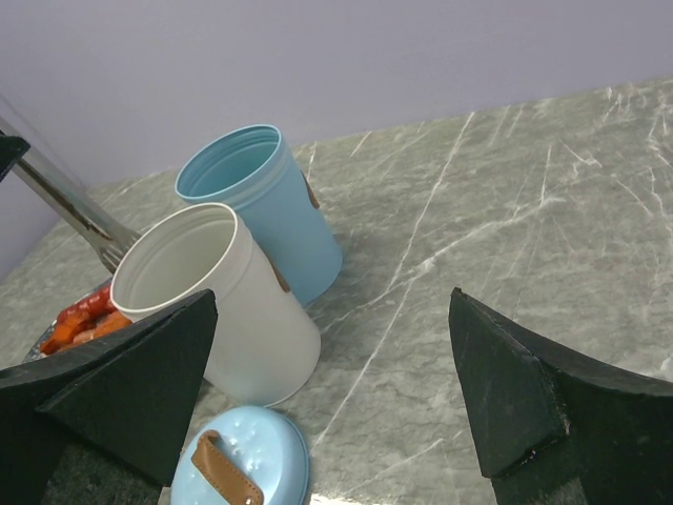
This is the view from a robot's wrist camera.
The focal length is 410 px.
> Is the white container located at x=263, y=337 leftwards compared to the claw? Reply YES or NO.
YES.
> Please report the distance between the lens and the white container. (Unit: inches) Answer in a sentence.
The white container has a depth from the camera of 12.4 inches.
